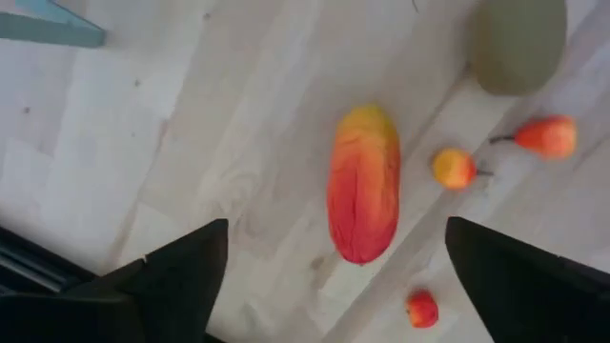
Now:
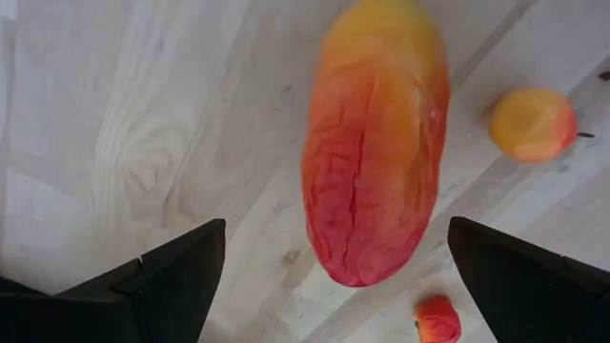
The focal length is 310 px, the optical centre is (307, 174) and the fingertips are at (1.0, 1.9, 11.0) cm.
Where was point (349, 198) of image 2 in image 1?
[351, 207]
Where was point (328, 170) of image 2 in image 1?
[340, 193]
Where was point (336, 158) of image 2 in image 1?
[344, 186]
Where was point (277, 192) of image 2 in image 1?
[308, 217]
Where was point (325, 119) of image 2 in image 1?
[338, 166]
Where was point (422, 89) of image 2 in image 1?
[384, 150]
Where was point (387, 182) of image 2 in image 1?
[370, 197]
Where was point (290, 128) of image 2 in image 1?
[316, 174]
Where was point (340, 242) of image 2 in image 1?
[348, 233]
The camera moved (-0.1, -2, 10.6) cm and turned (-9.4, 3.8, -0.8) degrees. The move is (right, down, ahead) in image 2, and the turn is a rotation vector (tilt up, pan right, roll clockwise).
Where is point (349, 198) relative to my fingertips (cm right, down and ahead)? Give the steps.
In image 1: (351, 207)
Lens distortion: small
Without the rotation = (351, 207) rotated by (9.4, -3.8, 0.8) degrees = (330, 156)
Disparity in y = 156 − 198 = -42 px
Pixels from centre = 156 − 174 = -18 px
Depth = (focal length × move down − pixels from centre × move ahead) ÷ disparity = (310 × (-2) − (-18) × 10.6) ÷ (-42) = (-620 − (-190.8)) ÷ (-42) = -429.2 ÷ (-42) = 10.2 cm
Right of the camera = (x − centre x) × depth ÷ focal length = (349 − 307) × 10.2 ÷ 310 = 1.4 cm
Down from the camera = (y − centre y) × depth ÷ focal length = (198 − 174) × 10.2 ÷ 310 = 0.8 cm
From the fingertips = (right, down, depth) − fingertips = (1.4, 0.8, 10.2) − (1.0, 1.9, 11.0) = (0.4, -1.1, -0.8) cm
Would the fingertips close on that exact spot? maybe
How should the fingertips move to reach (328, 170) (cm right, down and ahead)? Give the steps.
In image 1: (340, 193)
Lens distortion: small
Without the rotation = (340, 193) rotated by (9.4, -3.8, 0.8) degrees = (319, 142)
Disparity in y = 142 − 170 = -28 px
Pixels from centre = 142 − 174 = -32 px
Depth = (focal length × move down − pixels from centre × move ahead) ÷ disparity = (310 × (-2) − (-32) × 10.6) ÷ (-28) = (-620 − (-339.2)) ÷ (-28) = -280.8 ÷ (-28) = 10.0 cm
Right of the camera = (x − centre x) × depth ÷ focal length = (328 − 307) × 10.0 ÷ 310 = 0.7 cm
Down from the camera = (y − centre y) × depth ÷ focal length = (170 − 174) × 10.0 ÷ 310 = -0.1 cm
From the fingertips = (right, down, depth) − fingertips = (0.7, -0.1, 10.0) − (1.0, 1.9, 11.0) = (-0.3, -2.0, -1.0) cm
Would the fingertips close on that exact spot? no
